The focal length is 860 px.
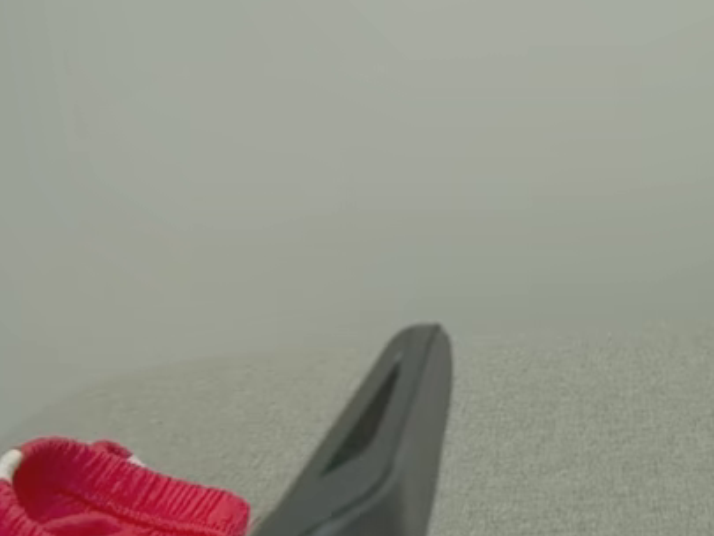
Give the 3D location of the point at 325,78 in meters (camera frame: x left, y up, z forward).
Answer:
(0.024, 0.166, 0.812)

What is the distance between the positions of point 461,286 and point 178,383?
14.59 inches

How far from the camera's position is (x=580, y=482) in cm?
33.9

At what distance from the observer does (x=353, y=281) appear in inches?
34.79

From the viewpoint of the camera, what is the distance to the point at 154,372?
0.572 m

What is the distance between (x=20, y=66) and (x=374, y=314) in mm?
376

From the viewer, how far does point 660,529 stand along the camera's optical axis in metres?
0.299

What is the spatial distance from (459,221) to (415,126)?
9.6 centimetres

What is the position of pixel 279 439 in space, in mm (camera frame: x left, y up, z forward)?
(34, -81, 437)

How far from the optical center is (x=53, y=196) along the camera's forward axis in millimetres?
933

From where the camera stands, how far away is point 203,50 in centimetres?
83.2

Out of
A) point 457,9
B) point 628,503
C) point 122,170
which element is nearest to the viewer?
point 628,503

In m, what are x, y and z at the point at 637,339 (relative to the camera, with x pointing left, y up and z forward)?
(-0.149, -0.039, 0.456)

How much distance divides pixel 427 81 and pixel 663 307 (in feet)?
0.989

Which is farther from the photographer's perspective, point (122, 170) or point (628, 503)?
point (122, 170)

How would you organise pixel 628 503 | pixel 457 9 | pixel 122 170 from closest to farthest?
pixel 628 503 → pixel 457 9 → pixel 122 170

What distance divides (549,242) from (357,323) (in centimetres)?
21.1

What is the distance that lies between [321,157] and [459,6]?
190 millimetres

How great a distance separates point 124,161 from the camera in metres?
0.899

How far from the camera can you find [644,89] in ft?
2.392

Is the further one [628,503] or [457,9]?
[457,9]

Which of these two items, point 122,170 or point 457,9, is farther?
point 122,170

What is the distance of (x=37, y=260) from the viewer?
968 millimetres
